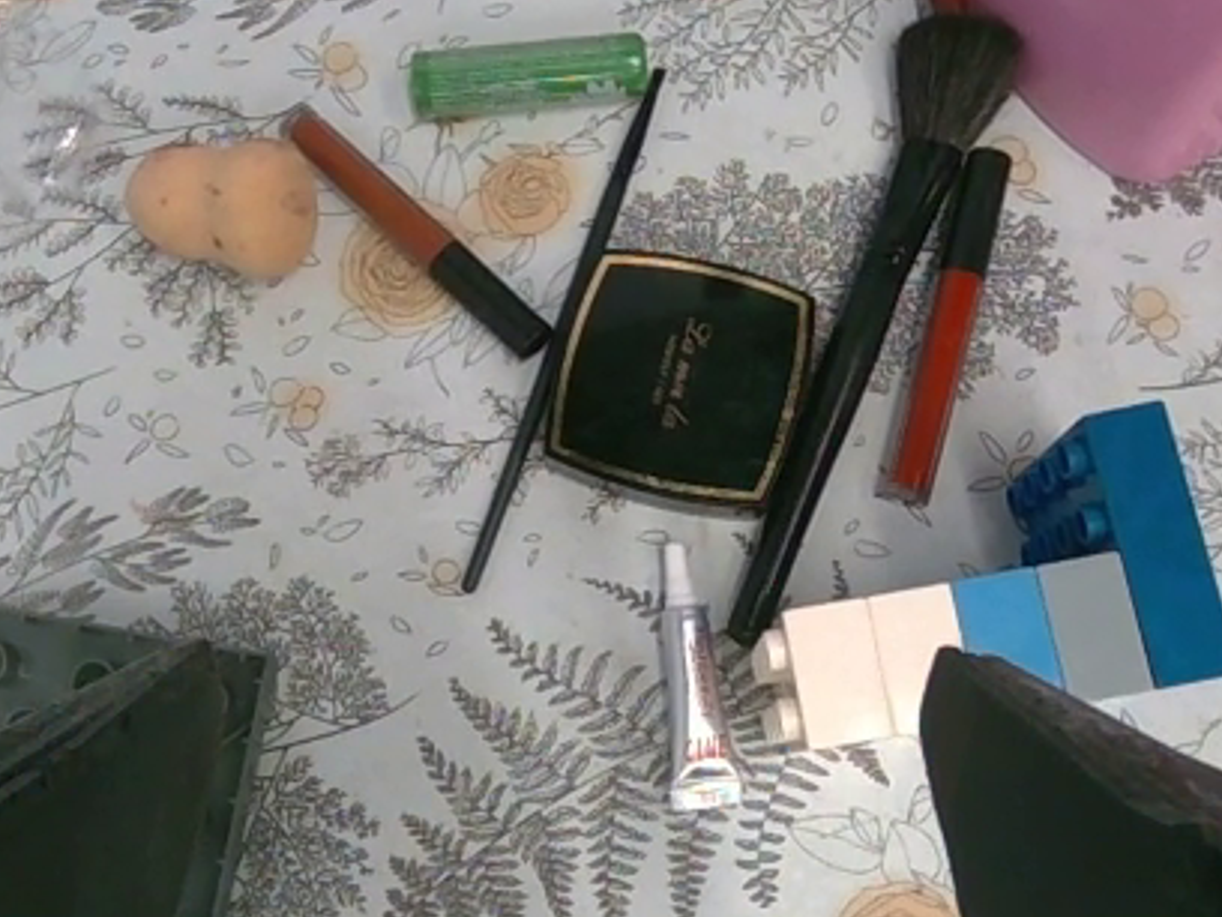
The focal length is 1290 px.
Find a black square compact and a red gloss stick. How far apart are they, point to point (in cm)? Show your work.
Black square compact: pixel (684, 364), depth ≈ 34.8 cm
Red gloss stick: pixel (968, 250), depth ≈ 35.6 cm
Gap across the image ≈ 8.6 cm
Depth gap = 35.6 − 34.8 = 0.8 cm
Straight-line distance = √(gap across the image² + depth gap²) = √(8.6² + 0.8²) = 8.6 cm
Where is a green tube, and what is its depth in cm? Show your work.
Pixel: (498, 79)
Edge pixels: (410, 87), (649, 66)
Span in pixels = √((649 − 410)² + (87 − 66)²) = 240 px
Actual span ≈ 6.9 cm
Depth = focal length × actual span ÷ span in pixels = 1290 × 6.9 ÷ 240 = 37.1 cm
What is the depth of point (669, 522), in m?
0.360
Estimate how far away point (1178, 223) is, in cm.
36.6
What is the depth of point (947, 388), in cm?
35.1
